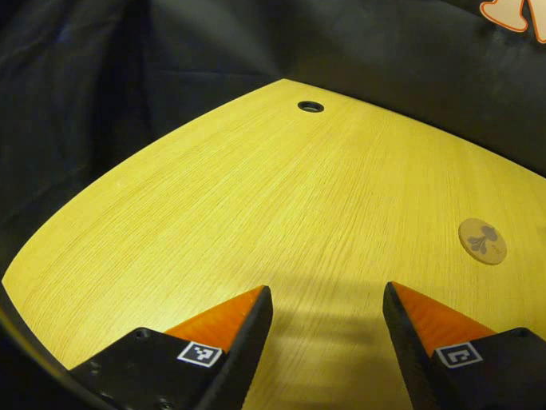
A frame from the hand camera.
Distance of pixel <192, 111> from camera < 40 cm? no
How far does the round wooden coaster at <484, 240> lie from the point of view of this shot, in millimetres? 237 mm
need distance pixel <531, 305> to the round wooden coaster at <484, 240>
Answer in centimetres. 12 cm
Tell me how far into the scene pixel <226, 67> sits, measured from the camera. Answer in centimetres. 57 cm
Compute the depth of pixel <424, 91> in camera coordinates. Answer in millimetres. 431 mm
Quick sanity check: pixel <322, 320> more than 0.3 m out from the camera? no
